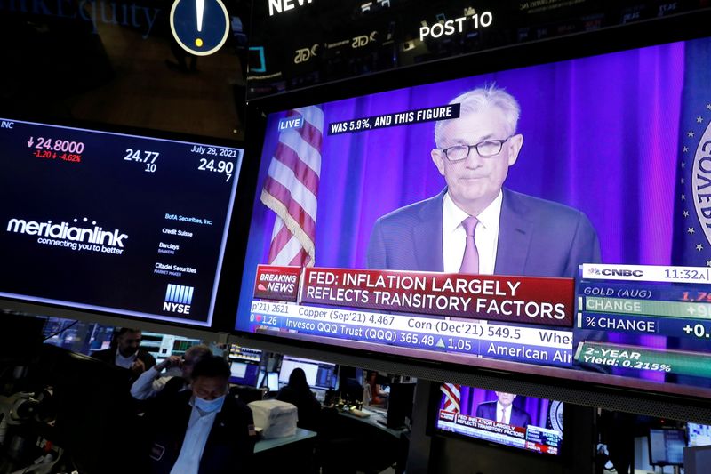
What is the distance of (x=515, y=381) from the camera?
49.0 inches

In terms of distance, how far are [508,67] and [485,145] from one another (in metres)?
0.30

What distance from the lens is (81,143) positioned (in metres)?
2.05

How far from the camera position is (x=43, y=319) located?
2.29 metres

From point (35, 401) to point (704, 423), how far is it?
237 cm

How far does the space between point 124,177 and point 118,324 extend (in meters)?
0.68

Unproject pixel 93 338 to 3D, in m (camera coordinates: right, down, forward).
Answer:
(-3.23, 1.25, 5.25)

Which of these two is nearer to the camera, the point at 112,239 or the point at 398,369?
the point at 398,369

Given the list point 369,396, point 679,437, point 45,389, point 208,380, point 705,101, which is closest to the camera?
point 705,101

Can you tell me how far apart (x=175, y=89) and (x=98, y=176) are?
1721 mm

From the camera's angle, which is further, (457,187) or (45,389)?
(45,389)

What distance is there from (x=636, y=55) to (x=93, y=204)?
223 cm

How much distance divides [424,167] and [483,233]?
0.34 meters

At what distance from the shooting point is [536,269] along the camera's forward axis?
1310 mm

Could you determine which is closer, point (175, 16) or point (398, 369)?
point (398, 369)

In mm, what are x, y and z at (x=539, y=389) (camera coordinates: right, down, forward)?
(521, 432, 1203)

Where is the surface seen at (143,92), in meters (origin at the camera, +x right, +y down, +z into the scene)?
(-1.77, -1.20, 3.55)

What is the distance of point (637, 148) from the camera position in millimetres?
1243

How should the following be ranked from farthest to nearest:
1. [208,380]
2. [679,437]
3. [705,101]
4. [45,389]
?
[679,437] → [208,380] → [45,389] → [705,101]

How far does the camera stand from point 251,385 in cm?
564

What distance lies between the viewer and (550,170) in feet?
4.44

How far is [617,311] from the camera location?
1.15 meters

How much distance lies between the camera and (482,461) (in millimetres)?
1452
